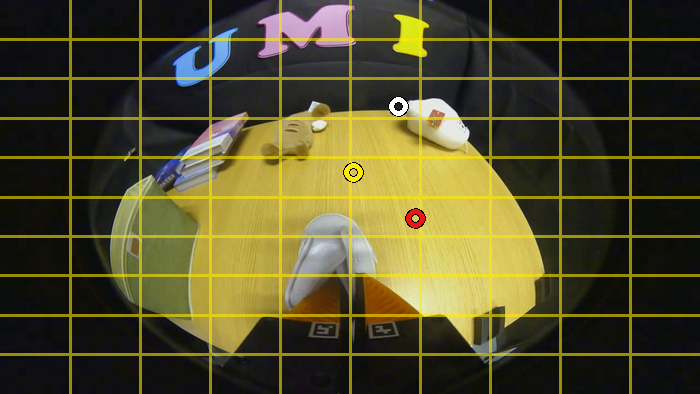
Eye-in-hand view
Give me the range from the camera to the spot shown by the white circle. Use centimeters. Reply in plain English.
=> I'd estimate 63.3 cm.
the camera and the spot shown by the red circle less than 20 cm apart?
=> Nope.
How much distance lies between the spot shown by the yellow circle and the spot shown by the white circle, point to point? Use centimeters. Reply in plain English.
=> ~51.3 cm
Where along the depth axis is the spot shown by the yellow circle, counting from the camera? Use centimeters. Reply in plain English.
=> Roughly 36.1 cm.
